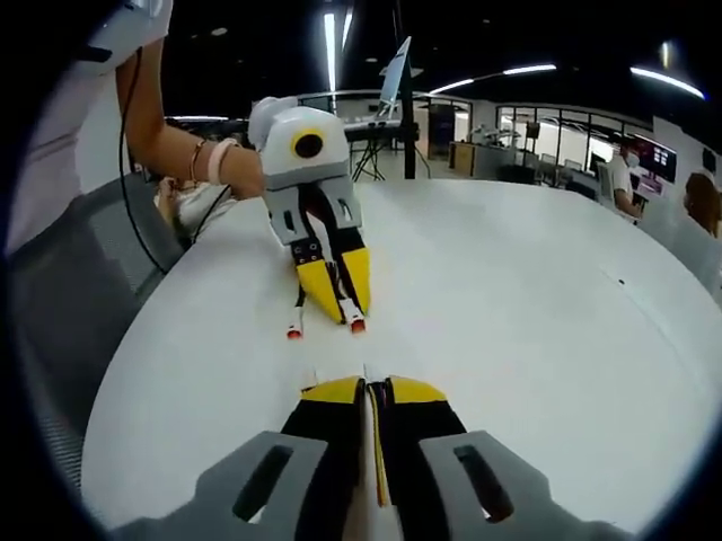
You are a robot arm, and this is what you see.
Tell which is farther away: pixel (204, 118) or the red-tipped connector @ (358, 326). pixel (204, 118)
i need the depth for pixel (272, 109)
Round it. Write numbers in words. fifteen centimetres
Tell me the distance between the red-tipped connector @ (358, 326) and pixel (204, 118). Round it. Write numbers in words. six hundred thirty-three centimetres
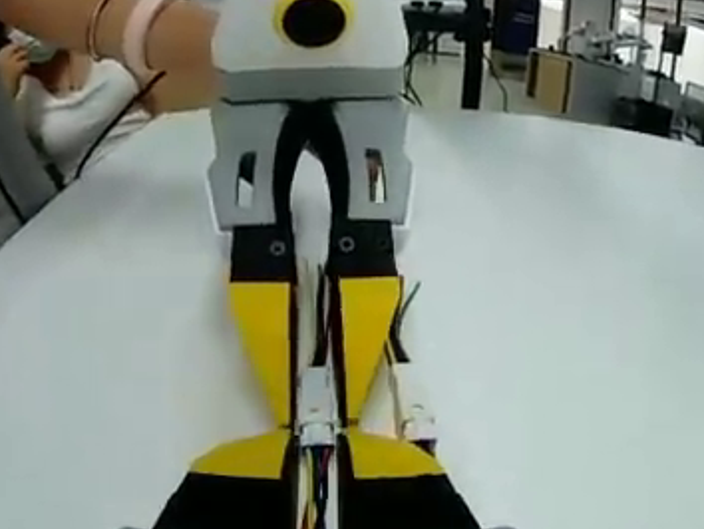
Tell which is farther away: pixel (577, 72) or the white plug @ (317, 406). pixel (577, 72)
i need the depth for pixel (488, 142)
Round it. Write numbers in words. forty-two centimetres
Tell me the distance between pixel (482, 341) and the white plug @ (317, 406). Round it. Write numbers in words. eight centimetres
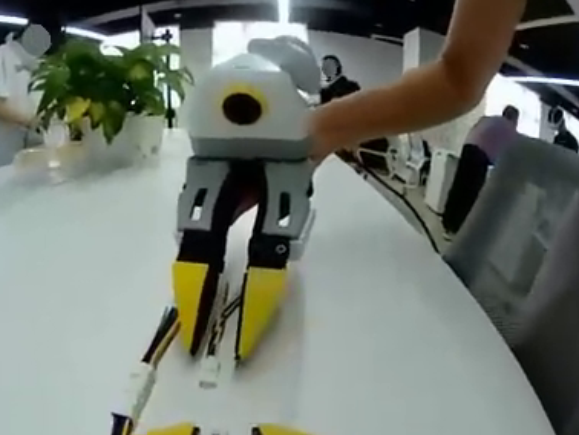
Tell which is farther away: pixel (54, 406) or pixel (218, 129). pixel (218, 129)
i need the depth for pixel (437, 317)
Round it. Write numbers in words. twenty-two centimetres
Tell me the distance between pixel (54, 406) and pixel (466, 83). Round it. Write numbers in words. forty-six centimetres
